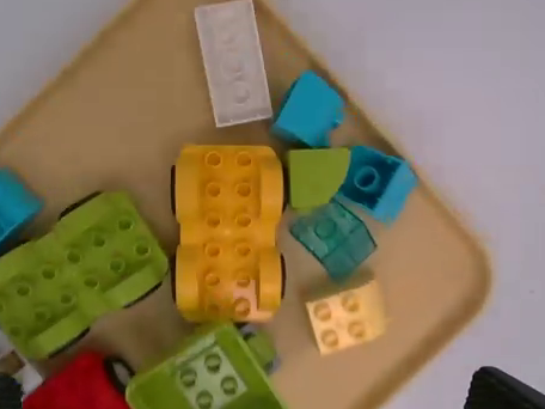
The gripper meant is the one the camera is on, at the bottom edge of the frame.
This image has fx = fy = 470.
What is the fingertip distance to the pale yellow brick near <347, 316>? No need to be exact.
18cm

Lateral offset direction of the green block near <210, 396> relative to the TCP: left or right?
left

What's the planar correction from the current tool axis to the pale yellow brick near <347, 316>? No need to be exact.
right: 6cm and down: 9cm

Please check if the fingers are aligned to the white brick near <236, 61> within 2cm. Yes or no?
no

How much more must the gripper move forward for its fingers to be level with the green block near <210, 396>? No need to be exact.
12cm

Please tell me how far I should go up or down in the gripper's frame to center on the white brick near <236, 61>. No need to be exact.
up: 4cm

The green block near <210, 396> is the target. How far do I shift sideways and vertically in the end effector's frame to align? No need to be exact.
left: 2cm and down: 12cm

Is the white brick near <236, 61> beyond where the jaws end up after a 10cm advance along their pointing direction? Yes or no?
yes

